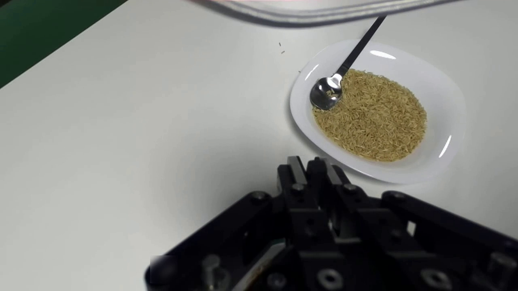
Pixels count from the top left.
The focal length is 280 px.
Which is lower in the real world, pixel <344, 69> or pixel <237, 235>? Pixel <344, 69>.
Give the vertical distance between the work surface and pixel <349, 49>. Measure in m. 0.025 m.
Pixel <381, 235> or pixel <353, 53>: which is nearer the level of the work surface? Pixel <353, 53>.
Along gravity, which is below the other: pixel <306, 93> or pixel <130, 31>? Pixel <130, 31>.
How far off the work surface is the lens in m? 0.319 m.
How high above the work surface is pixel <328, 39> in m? 0.000 m.
